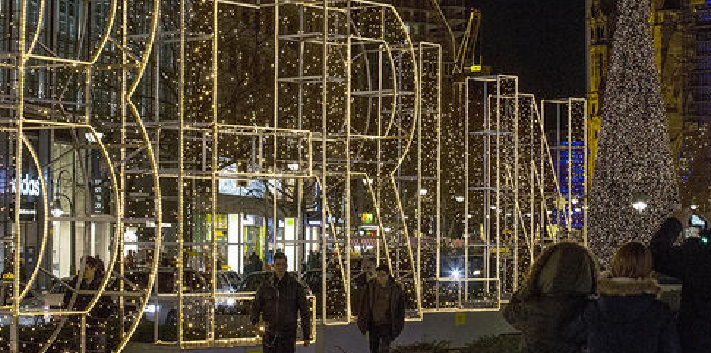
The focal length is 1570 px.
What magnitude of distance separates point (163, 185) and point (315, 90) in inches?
481

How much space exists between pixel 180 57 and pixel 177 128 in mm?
807

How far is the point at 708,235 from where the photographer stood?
8.02 metres

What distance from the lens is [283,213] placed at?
174ft

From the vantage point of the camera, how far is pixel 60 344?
15912 mm

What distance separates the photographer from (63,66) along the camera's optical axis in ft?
40.0

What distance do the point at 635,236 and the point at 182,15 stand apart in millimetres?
33312

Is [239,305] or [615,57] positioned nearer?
[239,305]

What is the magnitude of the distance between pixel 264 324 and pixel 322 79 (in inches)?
142

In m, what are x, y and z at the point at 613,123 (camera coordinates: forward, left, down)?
(48.78, -8.02, -1.64)

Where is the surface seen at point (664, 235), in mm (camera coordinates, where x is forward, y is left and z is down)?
(8096, -1594, 301)

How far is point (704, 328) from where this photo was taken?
7908mm

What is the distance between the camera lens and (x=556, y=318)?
8268 mm

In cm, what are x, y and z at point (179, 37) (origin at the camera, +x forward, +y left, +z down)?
(1653, 186, -146)

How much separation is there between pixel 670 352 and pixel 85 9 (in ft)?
26.3

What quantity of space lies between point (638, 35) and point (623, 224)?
6.61 meters

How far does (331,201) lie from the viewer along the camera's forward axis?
42.1 metres

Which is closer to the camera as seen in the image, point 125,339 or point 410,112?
point 125,339

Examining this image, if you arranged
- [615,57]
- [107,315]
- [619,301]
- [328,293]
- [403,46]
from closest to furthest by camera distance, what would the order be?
[619,301]
[107,315]
[403,46]
[328,293]
[615,57]

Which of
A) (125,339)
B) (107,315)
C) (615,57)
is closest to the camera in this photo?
(125,339)

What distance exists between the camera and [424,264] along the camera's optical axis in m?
39.6

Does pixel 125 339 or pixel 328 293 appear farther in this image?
pixel 328 293

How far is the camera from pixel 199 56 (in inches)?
1497
